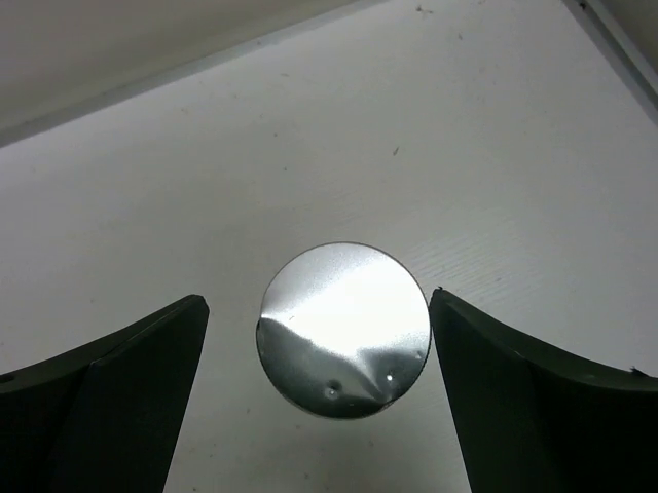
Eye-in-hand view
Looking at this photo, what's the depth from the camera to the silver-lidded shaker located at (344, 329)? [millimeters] About 129 millimeters from the camera.
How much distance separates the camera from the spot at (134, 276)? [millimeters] The camera is 299 millimeters from the spot at (134, 276).
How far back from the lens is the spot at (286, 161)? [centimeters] It's about 31.8 centimeters away.
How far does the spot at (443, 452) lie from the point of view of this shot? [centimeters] Approximately 25.1 centimeters.
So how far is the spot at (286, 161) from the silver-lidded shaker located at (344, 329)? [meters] About 0.215 meters apart.
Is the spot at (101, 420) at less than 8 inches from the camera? Yes.
